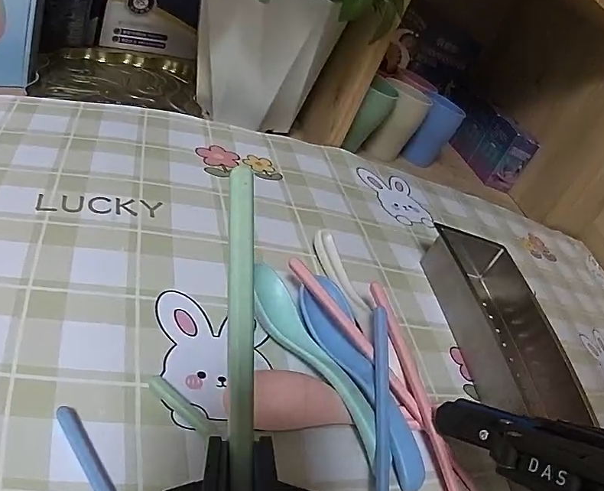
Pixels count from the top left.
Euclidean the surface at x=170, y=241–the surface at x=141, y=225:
25 mm
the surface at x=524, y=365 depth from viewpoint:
375 mm
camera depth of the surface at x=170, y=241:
315 mm
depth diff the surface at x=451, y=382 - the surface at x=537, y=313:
-59 mm
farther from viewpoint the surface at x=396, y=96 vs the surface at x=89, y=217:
the surface at x=396, y=96
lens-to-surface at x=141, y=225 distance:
316 mm
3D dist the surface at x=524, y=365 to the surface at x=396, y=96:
357 mm
